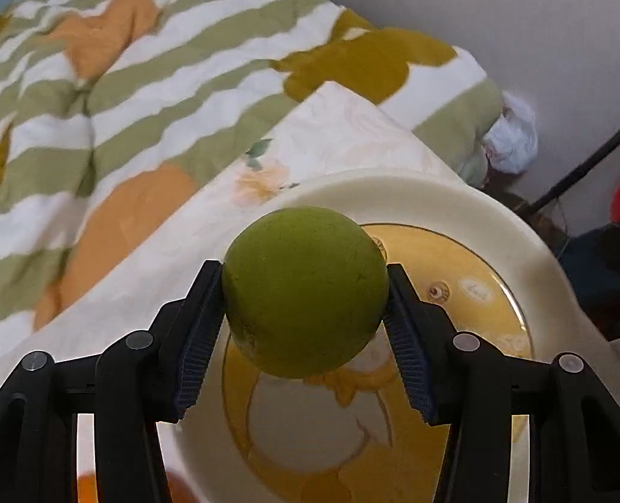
The spot at pixel 147,39 sits deeper in the scene than the flowered cloth near 127,283, by 13 inches.
The vector from the green round fruit near 306,292 to the flowered cloth near 127,283 has a length of 6 inches.
The range from the camera to the cream plate near 491,210 is 7 inches.
Measured in 3D, the distance from the spot at pixel 569,121 to the spot at pixel 71,377 is 29 inches.
The spot at pixel 154,154 lies at roughly 16 inches from the camera.
From the viewpoint of this photo, the green round fruit near 306,292 is 4 inches away.
The z-distance from the camera to the spot at pixel 330,270 is 4 inches.
The distance separating the cream plate near 491,210 and the spot at pixel 573,53 is roughly 20 inches.
